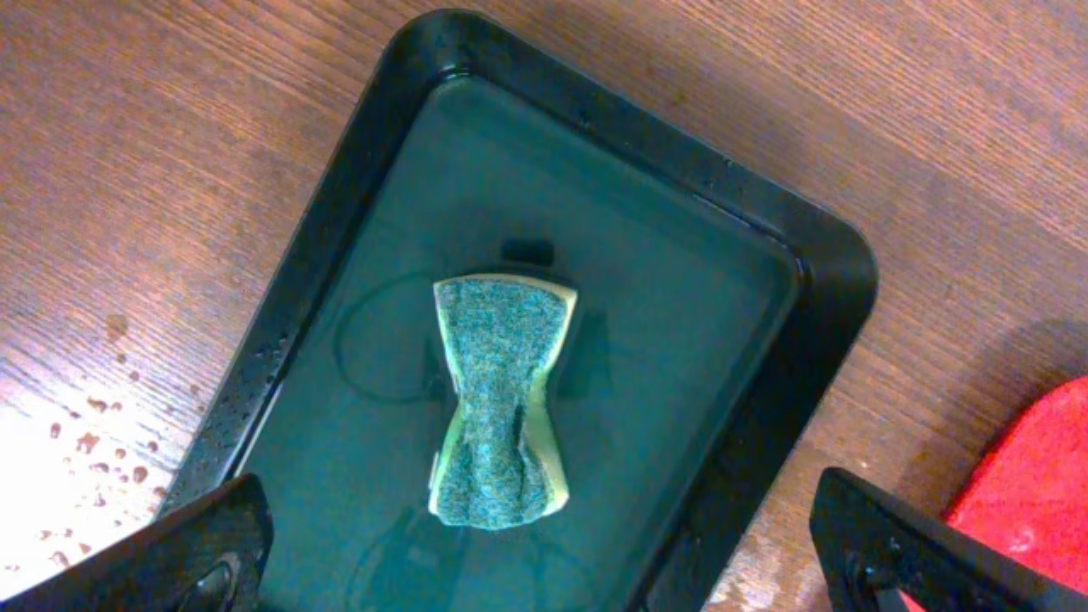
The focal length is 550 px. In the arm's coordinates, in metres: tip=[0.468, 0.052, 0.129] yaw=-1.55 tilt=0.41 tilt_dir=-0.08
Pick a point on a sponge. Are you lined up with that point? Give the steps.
Sponge: at (504, 313)
Spot straight below the gripper: (529, 384)
Offset right in the picture ~ -0.009 m
Offset up in the picture ~ 0.027 m
Picture right, in the arm's axes = (cos(yaw), sin(yaw)) = (cos(-1.55), sin(-1.55)) = (0.021, -1.000)
Picture up, in the arm's axes = (-sin(yaw), cos(yaw)) = (1.000, 0.021)
Move = offset right * picture right + offset up * picture up = -0.009 * (0.021, -1.000) + 0.027 * (1.000, 0.021) = (0.027, 0.010) m
Goal = tip + move = (0.468, 0.052) + (0.027, 0.010) = (0.495, 0.062) m
Distance to move = sqrt(0.027**2 + 0.010**2) = 0.029 m
Lined up (within 0.02 m)? 0.029 >= 0.02, so no
